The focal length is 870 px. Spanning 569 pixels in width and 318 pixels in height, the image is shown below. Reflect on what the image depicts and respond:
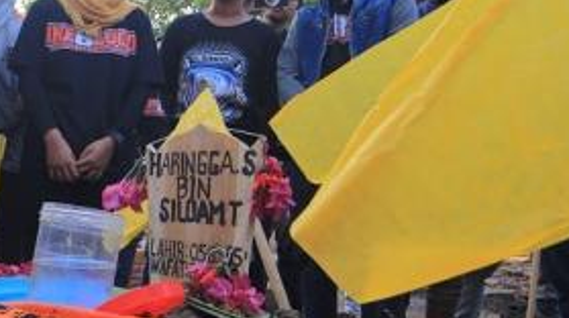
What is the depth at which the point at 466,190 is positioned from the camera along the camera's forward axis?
122cm

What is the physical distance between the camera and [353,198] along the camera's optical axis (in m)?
1.22

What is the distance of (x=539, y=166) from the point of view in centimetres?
120

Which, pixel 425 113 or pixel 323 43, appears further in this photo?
pixel 323 43

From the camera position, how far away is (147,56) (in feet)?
12.8

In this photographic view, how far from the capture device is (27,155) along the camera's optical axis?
147 inches

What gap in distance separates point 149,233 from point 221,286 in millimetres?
500

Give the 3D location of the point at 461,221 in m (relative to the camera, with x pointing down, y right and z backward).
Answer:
(0.08, 0.23, -1.21)

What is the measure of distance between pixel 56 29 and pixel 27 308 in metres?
2.00

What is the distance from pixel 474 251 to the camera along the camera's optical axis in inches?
47.5

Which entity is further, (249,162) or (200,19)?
(200,19)

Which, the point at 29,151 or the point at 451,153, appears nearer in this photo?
the point at 451,153

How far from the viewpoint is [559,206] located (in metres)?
1.18

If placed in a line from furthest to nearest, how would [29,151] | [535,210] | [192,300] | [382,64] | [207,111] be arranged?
[29,151]
[207,111]
[192,300]
[382,64]
[535,210]

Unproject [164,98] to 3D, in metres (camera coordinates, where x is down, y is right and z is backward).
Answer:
(-0.29, -0.59, -4.26)

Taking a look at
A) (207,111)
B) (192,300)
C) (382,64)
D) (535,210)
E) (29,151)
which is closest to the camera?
(535,210)

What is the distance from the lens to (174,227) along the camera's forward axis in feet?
9.55

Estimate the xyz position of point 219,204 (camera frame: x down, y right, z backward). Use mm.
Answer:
(148, -213, -2850)

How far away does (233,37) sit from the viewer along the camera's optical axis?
13.5 ft

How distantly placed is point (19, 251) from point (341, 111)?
2288mm

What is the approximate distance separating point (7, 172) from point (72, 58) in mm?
596

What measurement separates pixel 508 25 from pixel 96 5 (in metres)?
2.87

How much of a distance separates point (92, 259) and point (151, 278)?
1.26 feet
